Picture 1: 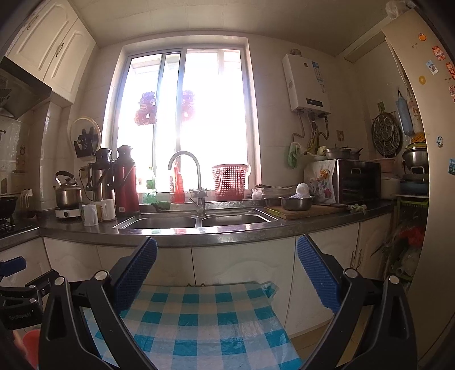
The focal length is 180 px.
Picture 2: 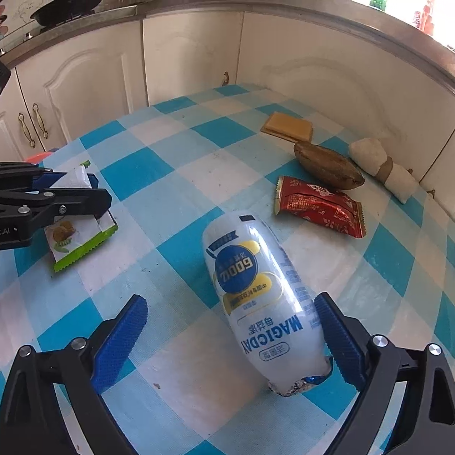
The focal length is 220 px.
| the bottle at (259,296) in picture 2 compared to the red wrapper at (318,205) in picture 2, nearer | The bottle. |
